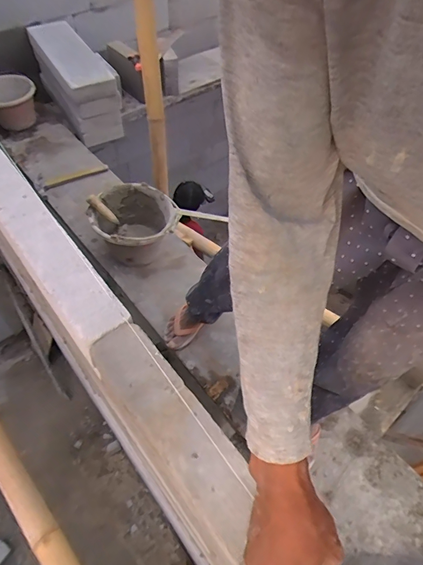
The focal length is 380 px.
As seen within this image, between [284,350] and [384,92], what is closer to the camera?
[384,92]

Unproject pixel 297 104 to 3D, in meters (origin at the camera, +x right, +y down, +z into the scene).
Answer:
(0.055, -0.115, 0.247)

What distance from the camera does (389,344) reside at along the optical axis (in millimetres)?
630

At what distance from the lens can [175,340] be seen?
4.139 feet

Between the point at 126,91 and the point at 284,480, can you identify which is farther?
the point at 126,91

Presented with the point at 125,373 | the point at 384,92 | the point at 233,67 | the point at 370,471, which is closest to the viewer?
the point at 384,92

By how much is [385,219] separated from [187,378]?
0.86 meters

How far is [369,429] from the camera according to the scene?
3.802ft

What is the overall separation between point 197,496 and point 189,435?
2.50 inches

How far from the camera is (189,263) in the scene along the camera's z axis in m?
1.44

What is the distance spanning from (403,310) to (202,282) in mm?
602

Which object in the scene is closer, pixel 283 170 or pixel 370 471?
pixel 283 170

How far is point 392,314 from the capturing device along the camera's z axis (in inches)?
23.52

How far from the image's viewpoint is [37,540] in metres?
1.05

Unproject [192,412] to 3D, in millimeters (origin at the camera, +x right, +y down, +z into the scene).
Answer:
(-23, 162, 476)

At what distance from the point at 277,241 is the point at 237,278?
0.152 feet

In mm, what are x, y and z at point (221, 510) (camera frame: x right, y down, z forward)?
(11, 247, 414)

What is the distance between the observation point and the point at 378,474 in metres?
1.07

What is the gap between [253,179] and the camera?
0.961 feet

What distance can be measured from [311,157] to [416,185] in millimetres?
76

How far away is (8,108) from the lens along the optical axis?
181.8cm

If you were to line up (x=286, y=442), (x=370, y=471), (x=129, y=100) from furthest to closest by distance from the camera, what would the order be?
1. (x=129, y=100)
2. (x=370, y=471)
3. (x=286, y=442)

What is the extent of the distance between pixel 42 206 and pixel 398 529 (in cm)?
114.9
